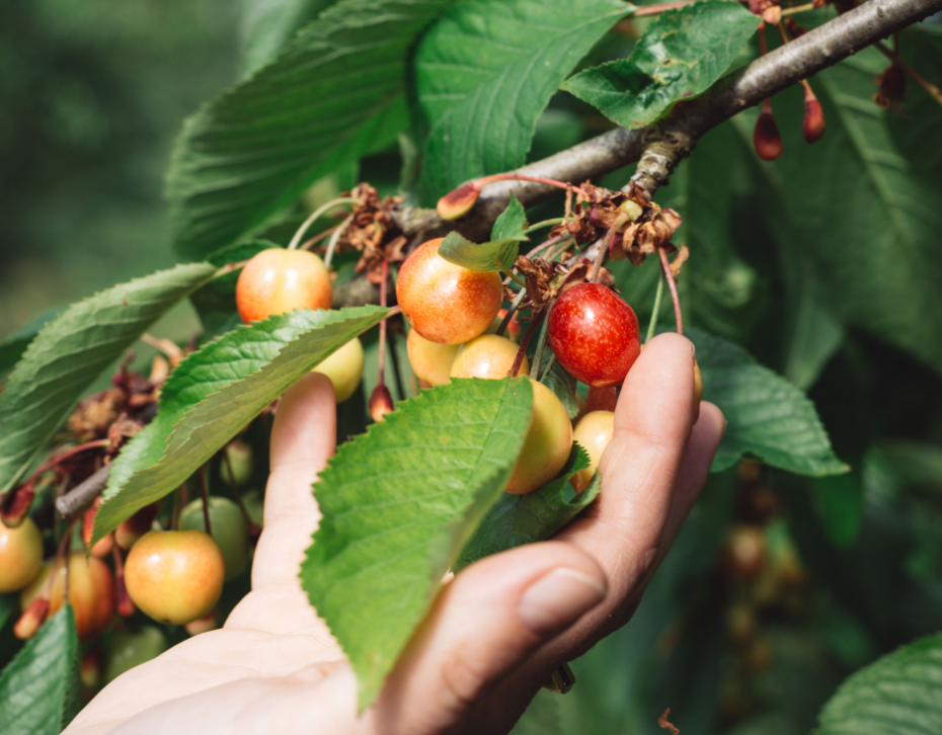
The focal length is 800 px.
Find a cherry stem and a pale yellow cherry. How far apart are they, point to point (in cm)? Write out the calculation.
Cherry stem: pixel (383, 324), depth ≈ 20.2 cm
Pale yellow cherry: pixel (542, 443), depth ≈ 14.8 cm
Offset in the image plane ≈ 4.4 cm
Depth offset = 20.2 − 14.8 = 5.4 cm
Distance = √(offset in the image plane² + depth offset²) = √(4.4² + 5.4²) = 7.0 cm
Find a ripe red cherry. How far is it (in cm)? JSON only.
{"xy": [446, 297], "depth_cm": 16.1}
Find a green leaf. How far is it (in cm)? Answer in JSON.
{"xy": [407, 514], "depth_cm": 13.3}
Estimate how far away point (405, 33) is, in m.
0.242
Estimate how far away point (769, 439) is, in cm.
21.4
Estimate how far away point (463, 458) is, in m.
0.140
